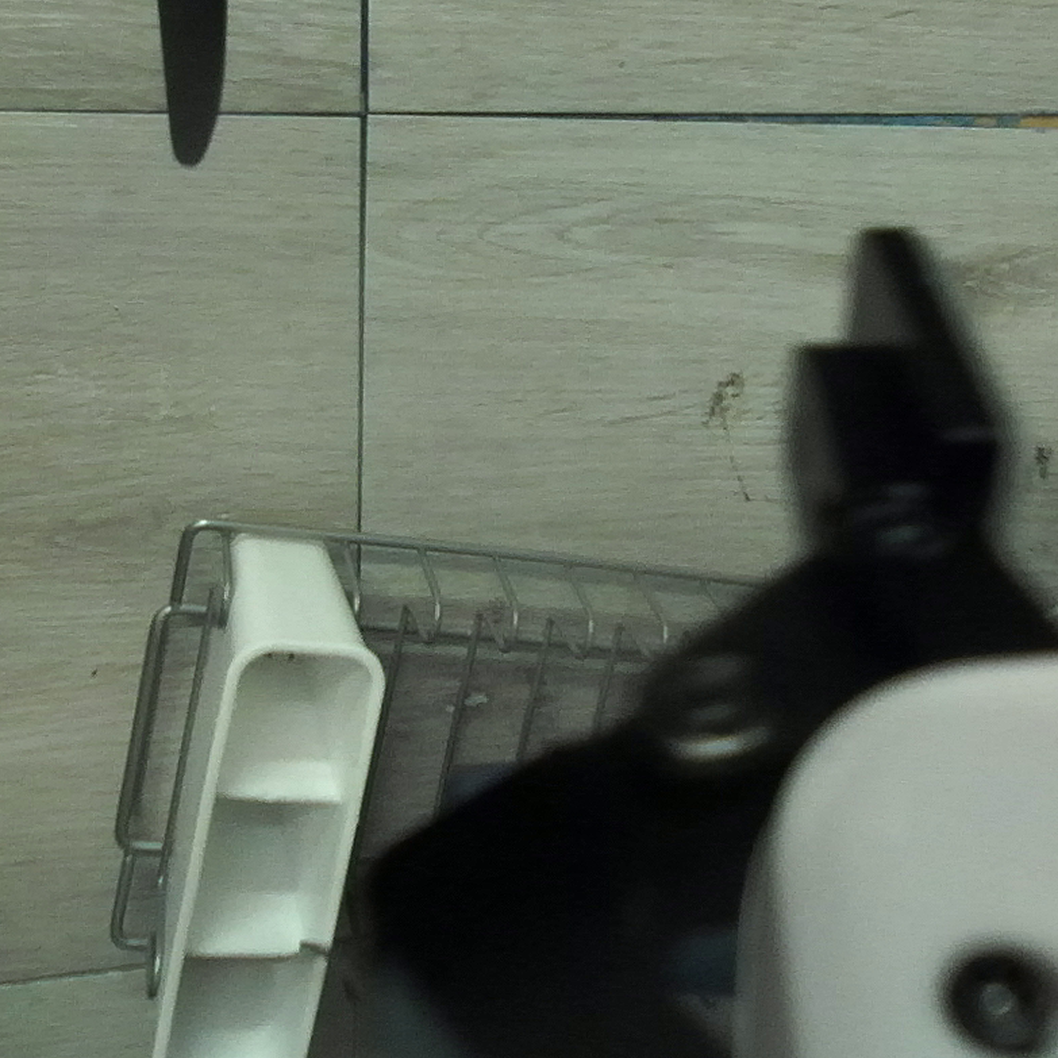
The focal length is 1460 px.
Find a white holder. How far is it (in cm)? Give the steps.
Position in the image: (288, 701)
Edge pixels: (184, 791), (356, 820)
Span in pixels = √((356 − 184)² + (820 − 791)²) = 174 px
Actual span ≈ 4.9 cm
Depth = focal length × actual span / span in pixels = 1460 × 4.9 / 174 = 41.1 cm
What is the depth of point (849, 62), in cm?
51.0
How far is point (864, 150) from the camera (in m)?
0.519
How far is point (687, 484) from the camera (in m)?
0.533
